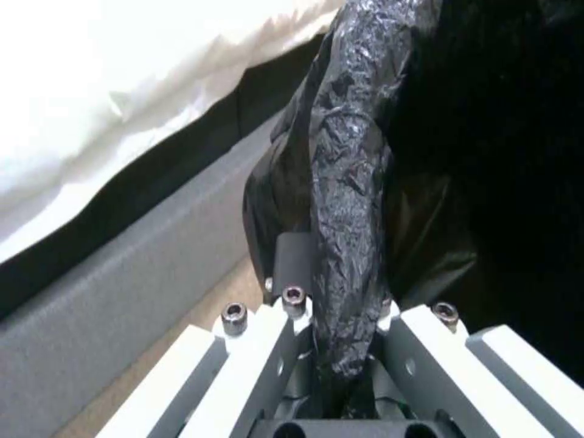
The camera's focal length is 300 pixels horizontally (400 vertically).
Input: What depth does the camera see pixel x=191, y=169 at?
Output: about 475 millimetres
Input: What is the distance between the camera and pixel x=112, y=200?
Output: about 375 millimetres
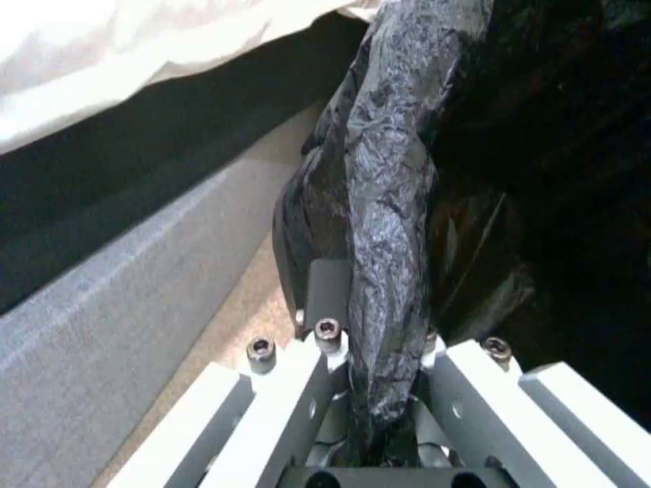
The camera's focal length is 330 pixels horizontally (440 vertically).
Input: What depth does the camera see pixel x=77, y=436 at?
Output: about 358 millimetres
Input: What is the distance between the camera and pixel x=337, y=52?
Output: about 647 millimetres
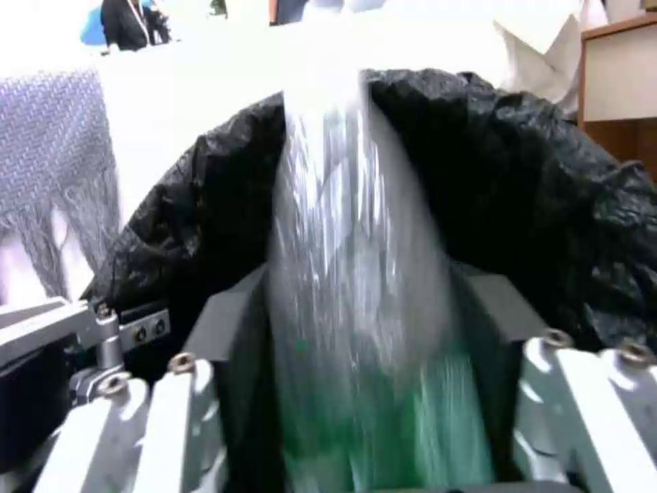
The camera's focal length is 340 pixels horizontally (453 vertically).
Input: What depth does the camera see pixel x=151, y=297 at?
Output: about 187 millimetres
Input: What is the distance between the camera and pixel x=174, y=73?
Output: about 451 millimetres
